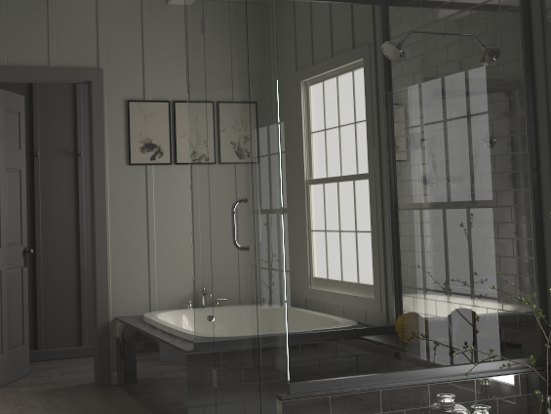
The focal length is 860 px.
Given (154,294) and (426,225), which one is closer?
(426,225)

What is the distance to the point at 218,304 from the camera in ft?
13.4

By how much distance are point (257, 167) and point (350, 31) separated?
672 millimetres

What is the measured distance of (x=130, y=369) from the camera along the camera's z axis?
5.61m

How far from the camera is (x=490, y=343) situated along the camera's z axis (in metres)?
3.71

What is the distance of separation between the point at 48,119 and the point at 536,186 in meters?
4.53

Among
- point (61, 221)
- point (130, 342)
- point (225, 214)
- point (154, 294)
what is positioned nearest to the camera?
point (225, 214)

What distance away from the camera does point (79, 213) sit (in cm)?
718

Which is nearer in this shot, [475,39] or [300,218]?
[300,218]

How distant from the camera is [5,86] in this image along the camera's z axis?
698 centimetres

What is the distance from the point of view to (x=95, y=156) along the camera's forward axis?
592 cm

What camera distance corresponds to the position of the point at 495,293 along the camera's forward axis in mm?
3730

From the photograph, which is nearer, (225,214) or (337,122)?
(337,122)

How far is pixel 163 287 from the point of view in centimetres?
613

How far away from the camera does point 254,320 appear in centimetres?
368

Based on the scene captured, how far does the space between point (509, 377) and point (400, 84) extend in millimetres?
1301

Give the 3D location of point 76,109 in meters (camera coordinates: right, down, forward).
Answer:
(-1.68, -0.82, 7.19)

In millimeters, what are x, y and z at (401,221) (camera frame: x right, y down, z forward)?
(512, 56, 3561)

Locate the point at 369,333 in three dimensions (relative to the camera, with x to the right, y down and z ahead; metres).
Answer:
(0.37, 0.50, 3.49)

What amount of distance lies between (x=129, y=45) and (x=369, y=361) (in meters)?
3.42

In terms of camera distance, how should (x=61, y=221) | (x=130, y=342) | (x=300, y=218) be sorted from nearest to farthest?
(x=300, y=218) < (x=130, y=342) < (x=61, y=221)

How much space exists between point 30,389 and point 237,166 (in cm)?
296

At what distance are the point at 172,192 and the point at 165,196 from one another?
6cm
